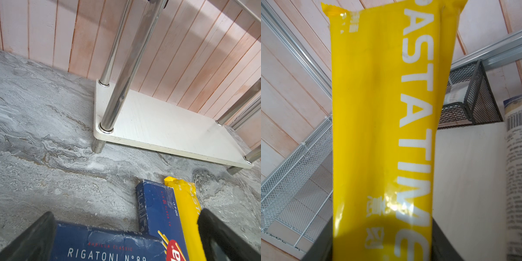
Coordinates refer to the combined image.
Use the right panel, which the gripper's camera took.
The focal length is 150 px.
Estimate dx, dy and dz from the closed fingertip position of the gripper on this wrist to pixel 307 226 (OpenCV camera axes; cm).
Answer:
(-19.7, 17.4, 25.0)

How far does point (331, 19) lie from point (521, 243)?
154 mm

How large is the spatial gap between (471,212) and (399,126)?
11.7cm

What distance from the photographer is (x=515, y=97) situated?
166mm

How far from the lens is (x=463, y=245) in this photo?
121 millimetres

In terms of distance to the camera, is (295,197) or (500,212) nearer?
(500,212)

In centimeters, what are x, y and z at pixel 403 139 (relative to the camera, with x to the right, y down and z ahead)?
(0.4, 0.4, 6.1)

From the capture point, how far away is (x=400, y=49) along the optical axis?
0.06 meters

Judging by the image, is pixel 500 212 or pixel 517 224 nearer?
pixel 517 224

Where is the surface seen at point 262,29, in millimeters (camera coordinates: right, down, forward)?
(-408, -300, 416)

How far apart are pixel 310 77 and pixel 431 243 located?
0.59m

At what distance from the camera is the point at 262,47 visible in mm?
414

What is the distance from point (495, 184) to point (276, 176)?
489 millimetres

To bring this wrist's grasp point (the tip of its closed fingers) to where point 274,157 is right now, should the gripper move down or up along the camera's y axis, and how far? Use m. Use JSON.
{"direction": "down", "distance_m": 0.030}

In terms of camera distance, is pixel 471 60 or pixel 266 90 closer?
pixel 471 60

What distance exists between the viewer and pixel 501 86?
310 mm

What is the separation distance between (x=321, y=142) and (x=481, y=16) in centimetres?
47.2

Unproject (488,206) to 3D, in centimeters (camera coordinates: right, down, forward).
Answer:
(7.9, 5.8, 12.9)

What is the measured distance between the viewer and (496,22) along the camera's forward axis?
24.9cm

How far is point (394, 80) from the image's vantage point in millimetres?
64

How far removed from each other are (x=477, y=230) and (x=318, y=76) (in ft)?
1.88

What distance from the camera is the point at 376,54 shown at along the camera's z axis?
65 mm

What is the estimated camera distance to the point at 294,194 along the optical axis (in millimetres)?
337

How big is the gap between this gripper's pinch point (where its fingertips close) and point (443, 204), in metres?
0.09

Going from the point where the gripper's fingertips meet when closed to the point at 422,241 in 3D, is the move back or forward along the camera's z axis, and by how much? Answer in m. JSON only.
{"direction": "back", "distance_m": 0.036}

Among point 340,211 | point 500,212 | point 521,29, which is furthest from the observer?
point 521,29

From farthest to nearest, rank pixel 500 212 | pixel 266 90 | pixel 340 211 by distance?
pixel 266 90 → pixel 500 212 → pixel 340 211
